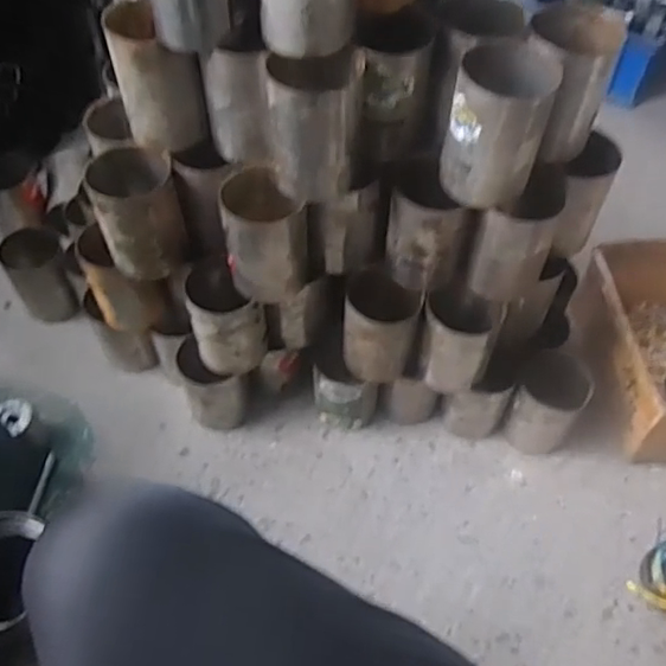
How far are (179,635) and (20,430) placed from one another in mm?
592

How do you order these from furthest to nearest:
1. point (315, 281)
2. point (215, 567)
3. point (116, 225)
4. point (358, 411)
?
point (358, 411) → point (315, 281) → point (116, 225) → point (215, 567)

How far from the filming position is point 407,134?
0.711 m

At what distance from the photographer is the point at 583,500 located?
2.986 ft

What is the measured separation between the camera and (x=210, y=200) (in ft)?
2.434

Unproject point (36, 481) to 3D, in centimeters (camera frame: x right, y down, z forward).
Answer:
(-39.3, 19.7, 89.8)

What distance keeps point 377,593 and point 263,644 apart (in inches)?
19.19

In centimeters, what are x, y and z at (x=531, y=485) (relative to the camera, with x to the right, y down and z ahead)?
(27.0, 20.7, 92.4)

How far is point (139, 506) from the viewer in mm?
412

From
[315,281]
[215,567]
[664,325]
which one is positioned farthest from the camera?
[664,325]

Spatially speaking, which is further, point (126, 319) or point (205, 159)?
point (126, 319)

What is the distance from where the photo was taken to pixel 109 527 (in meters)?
0.405

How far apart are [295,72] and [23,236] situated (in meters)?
0.557

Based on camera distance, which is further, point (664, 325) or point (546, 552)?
point (664, 325)

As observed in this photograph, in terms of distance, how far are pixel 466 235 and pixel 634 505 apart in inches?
17.99

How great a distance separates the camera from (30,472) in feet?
2.903

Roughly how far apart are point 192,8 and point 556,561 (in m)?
0.759

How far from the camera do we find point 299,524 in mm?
902

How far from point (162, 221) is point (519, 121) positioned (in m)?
0.385

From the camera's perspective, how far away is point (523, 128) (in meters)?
0.629

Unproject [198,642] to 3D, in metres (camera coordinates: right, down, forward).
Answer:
(-0.076, 0.175, 0.383)

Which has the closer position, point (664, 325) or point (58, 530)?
point (58, 530)

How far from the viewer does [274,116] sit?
0.637 meters
